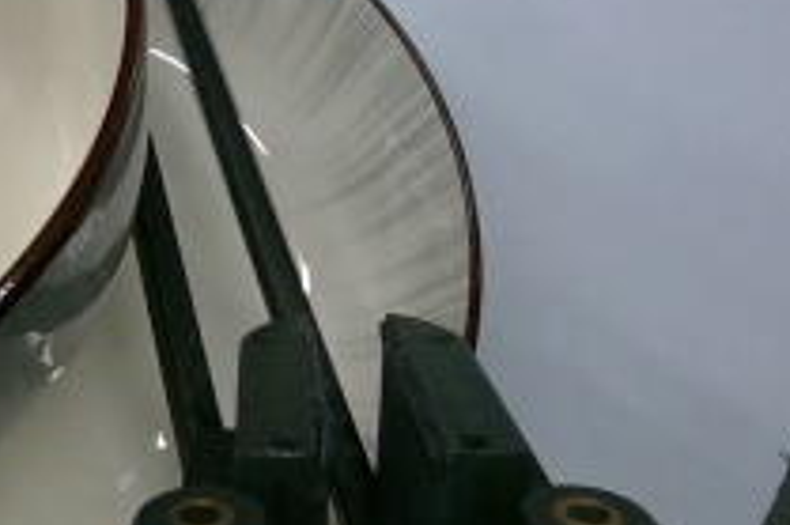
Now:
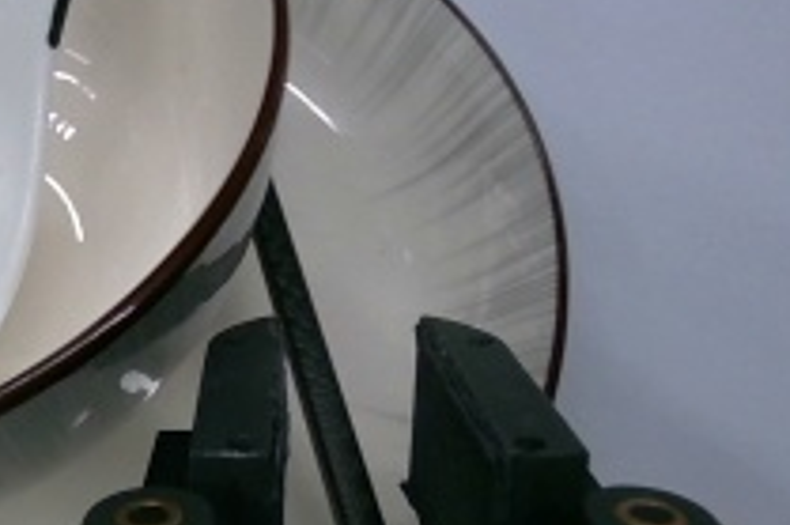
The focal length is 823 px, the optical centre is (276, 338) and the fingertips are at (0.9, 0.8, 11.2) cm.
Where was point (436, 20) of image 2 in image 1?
[367, 23]
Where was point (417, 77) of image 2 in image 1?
[346, 85]
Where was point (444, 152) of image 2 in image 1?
[373, 164]
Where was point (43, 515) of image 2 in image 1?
out of view
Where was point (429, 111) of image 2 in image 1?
[356, 122]
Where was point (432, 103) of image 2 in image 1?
[360, 114]
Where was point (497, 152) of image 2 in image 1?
[426, 169]
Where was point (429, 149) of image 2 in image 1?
[358, 160]
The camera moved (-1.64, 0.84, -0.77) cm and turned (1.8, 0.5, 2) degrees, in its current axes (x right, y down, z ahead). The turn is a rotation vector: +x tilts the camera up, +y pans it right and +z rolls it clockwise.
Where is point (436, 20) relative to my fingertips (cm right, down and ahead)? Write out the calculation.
Same point in image 1: (367, 23)
Lens distortion: small
Without the rotation = (367, 23) rotated by (-1.8, -0.5, -2) degrees = (348, 50)
Disparity in x = 348 - 436 = -88 px
Pixels from centre = 348 - 276 = 72 px
Depth = (focal length * move right - pixels from centre * move ahead) / disparity = (823 * (-1.64) - 72 * (-0.77)) / (-88) = (-1349.72 - (-55.44)) / (-88) = -1294.28 / (-88) = 14.7 cm
Right of the camera = (x - centre x) * depth / focal length = (436 - 276) * 14.7 / 823 = 2.9 cm
Down from the camera = (y - centre y) * depth / focal length = (20 - 338) * 14.7 / 823 = -5.7 cm
Offset = (right, down, depth) - fingertips = (2.9, -5.7, 14.7) - (0.9, 0.8, 11.2) = (2.0, -6.5, 3.5) cm
Would the fingertips close on that exact spot? no
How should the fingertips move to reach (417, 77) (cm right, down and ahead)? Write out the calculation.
Same point in image 1: (346, 85)
Lens distortion: small
Without the rotation = (346, 85) rotated by (-1.8, -0.5, -2) degrees = (330, 111)
Disparity in x = 330 - 417 = -87 px
Pixels from centre = 330 - 276 = 54 px
Depth = (focal length * move right - pixels from centre * move ahead) / disparity = (823 * (-1.64) - 54 * (-0.77)) / (-87) = (-1349.72 - (-41.58)) / (-87) = -1308.14 / (-87) = 15.0 cm
Right of the camera = (x - centre x) * depth / focal length = (417 - 276) * 15.0 / 823 = 2.6 cm
Down from the camera = (y - centre y) * depth / focal length = (77 - 338) * 15.0 / 823 = -4.8 cm
Offset = (right, down, depth) - fingertips = (2.6, -4.8, 15.0) - (0.9, 0.8, 11.2) = (1.7, -5.6, 3.8) cm
Would the fingertips close on that exact spot? no
